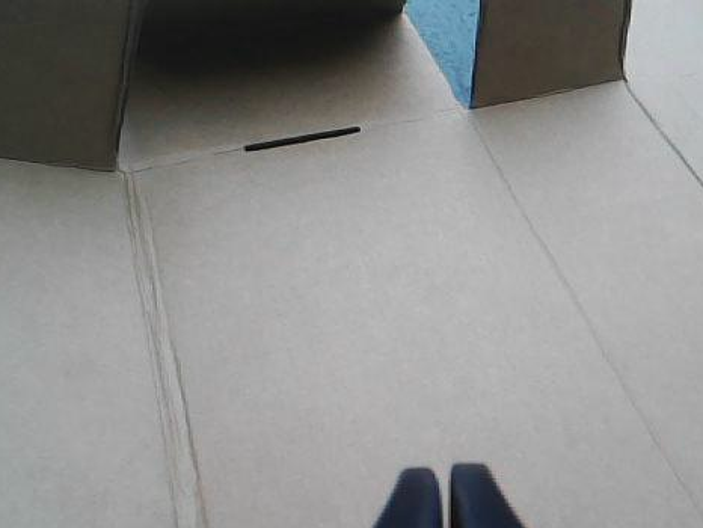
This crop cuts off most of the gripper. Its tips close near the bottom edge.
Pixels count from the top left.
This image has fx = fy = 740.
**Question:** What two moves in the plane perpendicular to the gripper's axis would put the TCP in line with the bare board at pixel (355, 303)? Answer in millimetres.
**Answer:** To line the gripper up with the bare board at pixel (355, 303) in its own frame, it should move 36 millimetres left and 35 millimetres down.

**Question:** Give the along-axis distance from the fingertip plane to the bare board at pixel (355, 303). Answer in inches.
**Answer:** The bare board at pixel (355, 303) is 8.2 inches ahead.

